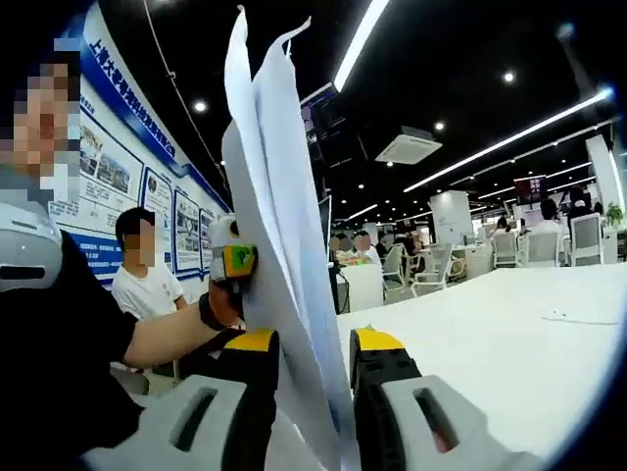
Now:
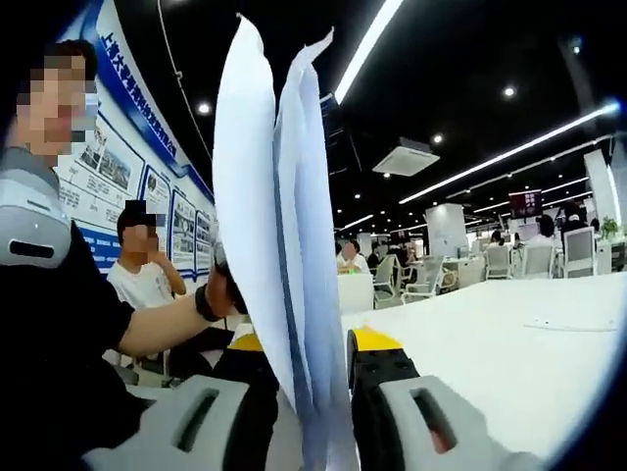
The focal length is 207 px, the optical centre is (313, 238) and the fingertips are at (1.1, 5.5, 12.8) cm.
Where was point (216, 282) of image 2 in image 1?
[216, 292]
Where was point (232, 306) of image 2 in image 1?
[236, 317]
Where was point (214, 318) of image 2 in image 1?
[220, 327]
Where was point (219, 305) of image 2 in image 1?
[224, 315]
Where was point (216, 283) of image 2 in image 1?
[217, 293]
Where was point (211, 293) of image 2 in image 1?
[214, 303]
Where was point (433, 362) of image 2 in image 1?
[442, 359]
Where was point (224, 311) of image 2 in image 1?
[230, 321]
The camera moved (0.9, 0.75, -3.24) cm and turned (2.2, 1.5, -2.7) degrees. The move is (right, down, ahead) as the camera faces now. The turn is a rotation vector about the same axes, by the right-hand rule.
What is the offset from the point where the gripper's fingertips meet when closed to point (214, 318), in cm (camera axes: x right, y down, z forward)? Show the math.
Match in image 1: (220, 327)
Lens distortion: large, but it has little effect on this depth
Without the rotation = (220, 327) rotated by (-2.2, -1.5, 2.7) degrees = (207, 333)
Disparity in y = 333 - 318 = 15 px
Pixels from centre = 333 - 238 = 95 px
Depth = (focal length * move down - pixels from centre * move ahead) / disparity = (207 * 0.75 - 95 * (-3.24)) / 15 = (155.25 - (-307.8)) / 15 = 463.05 / 15 = 30.9 cm
Right of the camera ~ -17.3 cm
Down from the camera ~ 13.9 cm
From the fingertips = (right, down, depth) - fingertips = (-17.3, 13.9, 30.9) - (1.1, 5.5, 12.8) = (-18.4, 8.4, 18.1) cm
Is that point where the fingertips would close? no
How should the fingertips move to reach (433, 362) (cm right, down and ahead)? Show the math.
Match in image 1: (442, 359)
Lens distortion: too large to triangulate
Depth by eye ~ 24.2 cm
Right of the camera ~ 18.9 cm
Down from the camera ~ 19.7 cm
From the fingertips = (right, down, depth) - fingertips = (18.9, 19.7, 24.2) - (1.1, 5.5, 12.8) = (17.8, 14.2, 11.4) cm
Is that point where the fingertips would close? no
